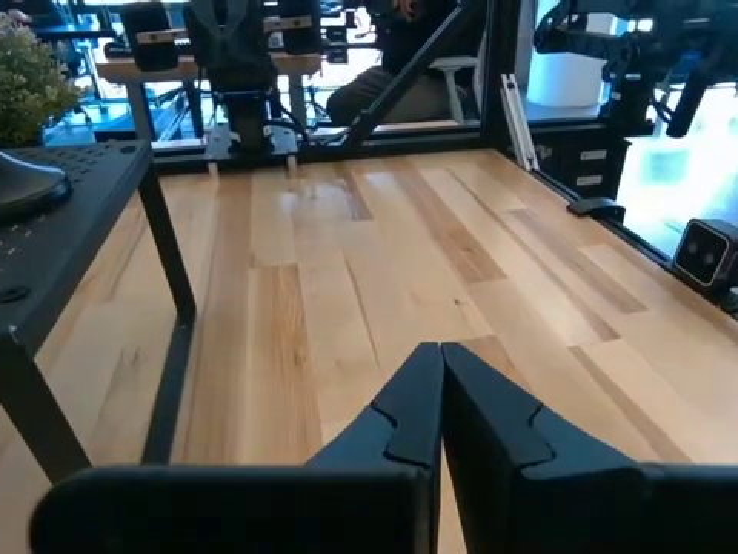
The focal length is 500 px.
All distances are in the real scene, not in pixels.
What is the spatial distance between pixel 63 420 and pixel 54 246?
0.071 meters

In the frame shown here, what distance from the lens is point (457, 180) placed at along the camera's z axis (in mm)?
674

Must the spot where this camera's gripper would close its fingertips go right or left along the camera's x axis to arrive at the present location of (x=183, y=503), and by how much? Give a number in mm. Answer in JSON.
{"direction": "left", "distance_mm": 30}

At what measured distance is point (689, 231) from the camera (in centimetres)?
41.4

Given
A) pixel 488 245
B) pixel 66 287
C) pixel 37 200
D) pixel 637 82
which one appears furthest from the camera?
pixel 637 82

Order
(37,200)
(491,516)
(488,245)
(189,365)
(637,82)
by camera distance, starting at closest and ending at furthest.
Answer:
1. (491,516)
2. (37,200)
3. (189,365)
4. (488,245)
5. (637,82)

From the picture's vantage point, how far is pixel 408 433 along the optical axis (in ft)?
0.216

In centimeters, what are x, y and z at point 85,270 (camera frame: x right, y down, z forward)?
(-11.7, -0.3, 21.2)

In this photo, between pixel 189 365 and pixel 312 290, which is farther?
pixel 312 290

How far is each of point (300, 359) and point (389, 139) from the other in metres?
0.527

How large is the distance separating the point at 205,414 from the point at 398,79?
1.878ft

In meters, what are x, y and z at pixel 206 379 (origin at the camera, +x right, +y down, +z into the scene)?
(-0.112, 0.071, 0.350)

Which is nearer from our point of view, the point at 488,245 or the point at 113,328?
the point at 113,328

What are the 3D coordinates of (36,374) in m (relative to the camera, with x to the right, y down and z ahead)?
(-0.111, 0.033, 0.172)

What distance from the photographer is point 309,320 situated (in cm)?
40.5

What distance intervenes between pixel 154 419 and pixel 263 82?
430 millimetres

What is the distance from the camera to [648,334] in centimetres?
37.2

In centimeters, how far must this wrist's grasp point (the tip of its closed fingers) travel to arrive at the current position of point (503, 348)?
27.4

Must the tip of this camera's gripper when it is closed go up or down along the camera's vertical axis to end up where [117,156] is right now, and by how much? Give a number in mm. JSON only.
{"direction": "up", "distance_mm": 95}

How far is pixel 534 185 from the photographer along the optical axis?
0.654 metres

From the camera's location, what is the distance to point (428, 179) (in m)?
0.684

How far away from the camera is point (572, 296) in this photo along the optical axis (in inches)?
16.63

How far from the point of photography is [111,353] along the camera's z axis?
1.248 ft

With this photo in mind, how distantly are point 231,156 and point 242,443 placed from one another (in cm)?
51.9

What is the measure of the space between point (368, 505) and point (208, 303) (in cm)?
42.2

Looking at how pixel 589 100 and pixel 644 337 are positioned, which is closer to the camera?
pixel 644 337

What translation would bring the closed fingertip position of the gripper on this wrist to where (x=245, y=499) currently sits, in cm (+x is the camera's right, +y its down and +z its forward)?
(-2.5, -0.5, -7.3)
